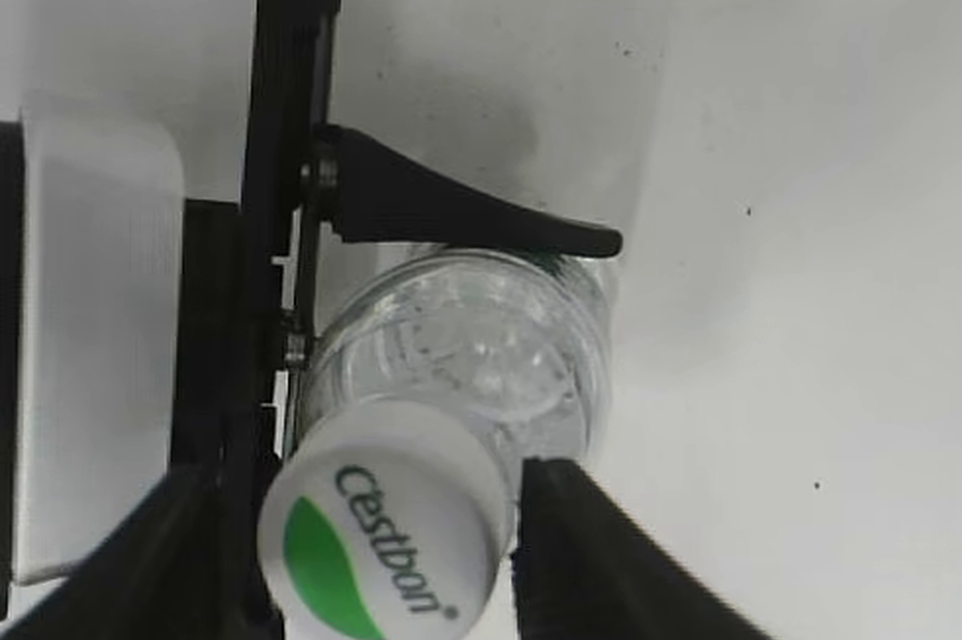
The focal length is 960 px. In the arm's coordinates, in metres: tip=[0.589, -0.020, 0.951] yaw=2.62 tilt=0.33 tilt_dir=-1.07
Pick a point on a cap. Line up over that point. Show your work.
Cap: at (386, 554)
Going straight down, the gripper lands at: (370, 532)
Offset right in the picture ≈ 0.004 m
Offset up in the picture ≈ 0.000 m
Picture right, in the arm's axes = (cos(yaw), sin(yaw)) = (cos(2.62), sin(2.62)) = (-0.867, 0.498)
Picture up, in the arm's axes = (-sin(yaw), cos(yaw)) = (-0.498, -0.867)
Move = offset right × picture right + offset up × picture up = 0.004 × (-0.867, 0.498) + 0.000 × (-0.498, -0.867) = (-0.003, 0.002) m
New position = tip + move = (0.589, -0.020) + (-0.003, 0.002) = (0.586, -0.018) m
Distance to move = √((-0.003)² + 0.002²) = 0.004 m
Lined up to begin with (within 0.02 m)? 0.004 < 0.02, so yes
